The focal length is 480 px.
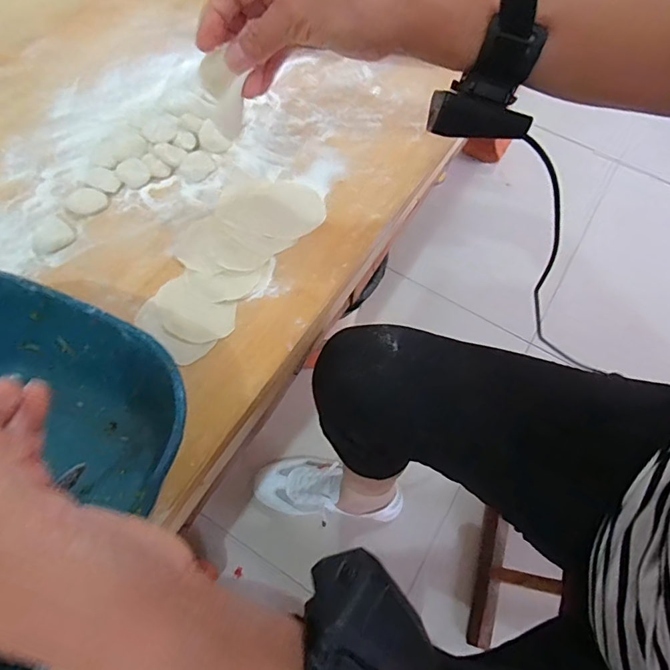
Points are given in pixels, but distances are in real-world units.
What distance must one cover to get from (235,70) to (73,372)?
24.3 centimetres

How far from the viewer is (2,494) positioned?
0.493ft

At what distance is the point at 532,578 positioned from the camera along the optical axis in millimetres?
685

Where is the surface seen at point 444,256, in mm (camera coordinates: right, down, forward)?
(234, -168, 1028)

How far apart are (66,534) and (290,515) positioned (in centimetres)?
65.5

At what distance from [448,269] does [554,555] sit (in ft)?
2.163

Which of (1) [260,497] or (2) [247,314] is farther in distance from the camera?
(1) [260,497]

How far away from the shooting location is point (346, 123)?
49.3 cm

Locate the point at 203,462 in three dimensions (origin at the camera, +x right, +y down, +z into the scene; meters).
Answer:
(-0.094, 0.092, 0.345)

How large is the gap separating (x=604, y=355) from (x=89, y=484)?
94.6 centimetres

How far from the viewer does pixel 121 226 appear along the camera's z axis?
0.427 m

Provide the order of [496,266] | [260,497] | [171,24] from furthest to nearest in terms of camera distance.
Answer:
[496,266]
[260,497]
[171,24]

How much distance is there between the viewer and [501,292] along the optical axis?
0.996 meters

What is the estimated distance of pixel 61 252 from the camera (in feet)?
1.348

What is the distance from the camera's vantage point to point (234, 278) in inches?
15.64

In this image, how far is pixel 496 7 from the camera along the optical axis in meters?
0.287

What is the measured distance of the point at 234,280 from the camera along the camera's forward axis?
0.397m

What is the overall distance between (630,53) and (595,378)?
0.277 meters

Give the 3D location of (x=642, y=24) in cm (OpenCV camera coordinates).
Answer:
(18.3, -18.5, 28.6)

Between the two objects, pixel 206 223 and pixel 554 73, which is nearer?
pixel 554 73

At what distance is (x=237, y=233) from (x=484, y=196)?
2.550 feet

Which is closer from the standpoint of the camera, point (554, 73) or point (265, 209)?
point (554, 73)

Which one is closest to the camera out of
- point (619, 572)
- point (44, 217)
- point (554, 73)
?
point (554, 73)
